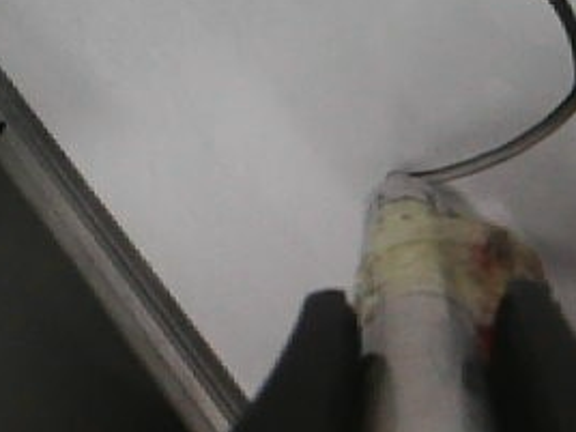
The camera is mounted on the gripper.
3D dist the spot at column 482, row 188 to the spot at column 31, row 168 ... 143 millimeters.
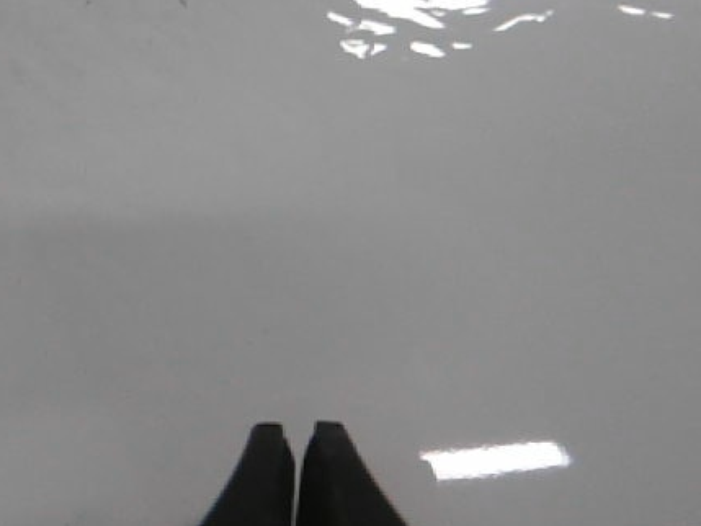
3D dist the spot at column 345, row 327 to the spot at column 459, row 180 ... 36 millimeters.
